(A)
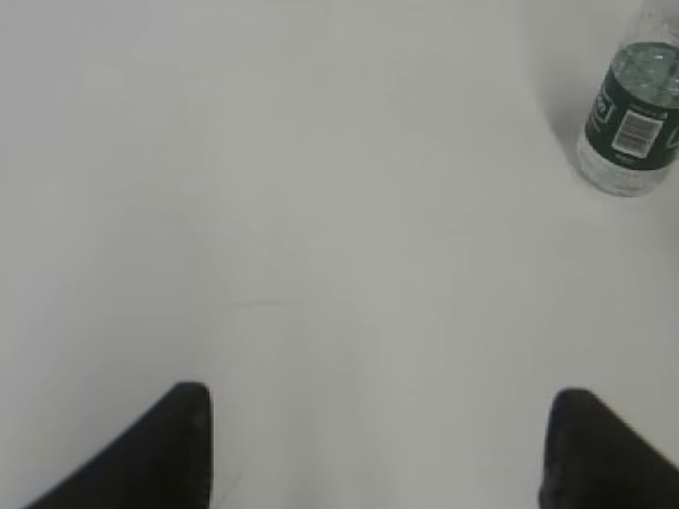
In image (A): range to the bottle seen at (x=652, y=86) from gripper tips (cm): 33
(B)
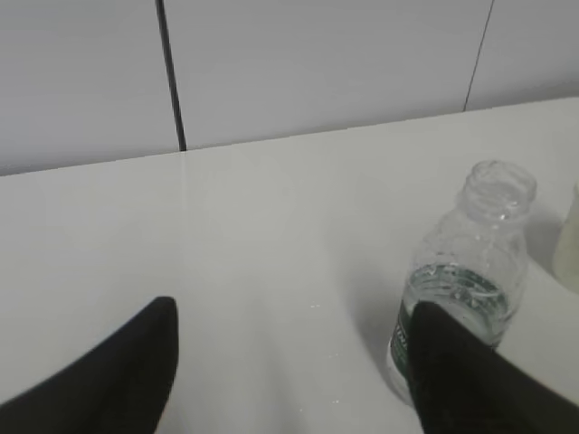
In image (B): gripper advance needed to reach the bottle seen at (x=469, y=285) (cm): 9
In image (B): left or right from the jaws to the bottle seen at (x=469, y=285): right
